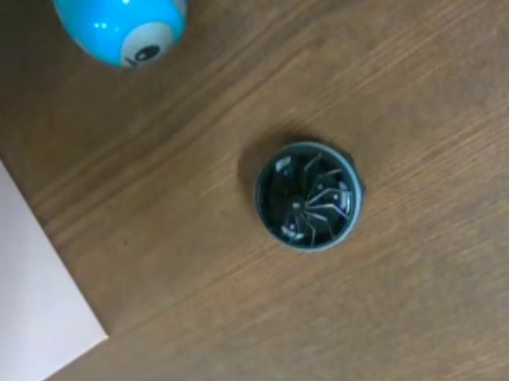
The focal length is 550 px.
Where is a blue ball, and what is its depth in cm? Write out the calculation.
Pixel: (121, 7)
Endpoints: (61, 19), (185, 19)
Size in pixels = 185 - 61 = 124 px
Actual size ≈ 5.5 cm
Depth = focal length × actual size / size in pixels = 550 × 5.5 / 124 = 24.4 cm
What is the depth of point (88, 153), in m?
0.319
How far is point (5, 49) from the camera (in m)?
0.317
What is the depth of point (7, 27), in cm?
31.2
